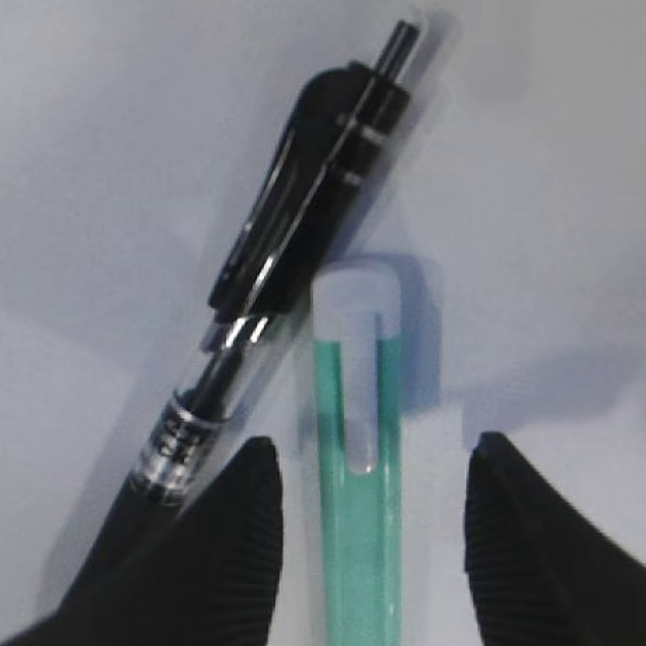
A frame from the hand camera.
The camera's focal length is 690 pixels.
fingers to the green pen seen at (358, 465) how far About 0.4 centimetres
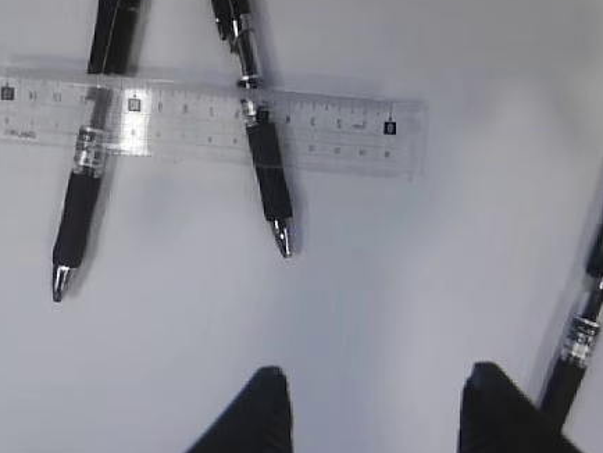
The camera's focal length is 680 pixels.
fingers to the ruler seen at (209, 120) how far About 17.9 centimetres
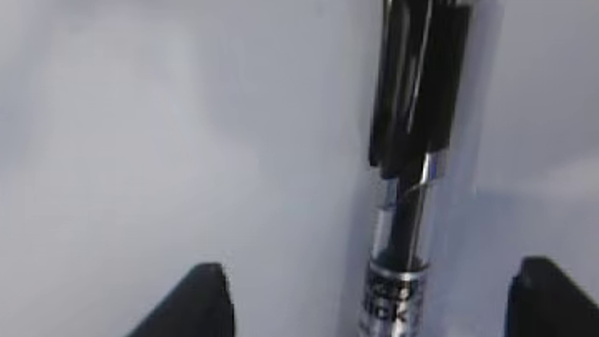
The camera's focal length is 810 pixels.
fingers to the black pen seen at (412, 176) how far About 2.8 centimetres
